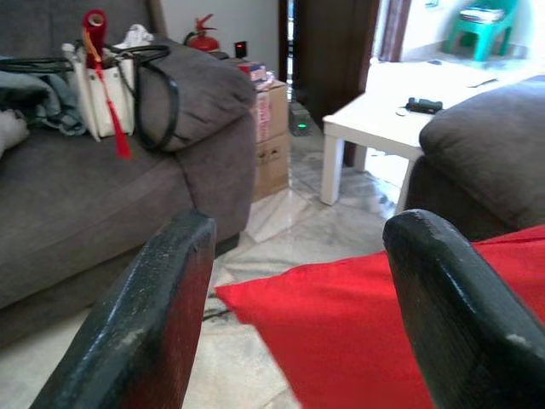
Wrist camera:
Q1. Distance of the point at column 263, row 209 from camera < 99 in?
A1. yes

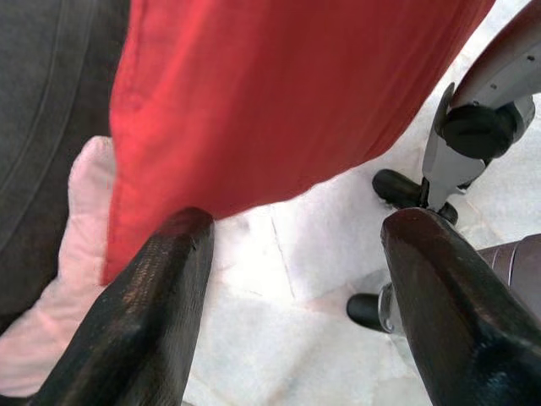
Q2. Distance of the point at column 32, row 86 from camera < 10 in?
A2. no

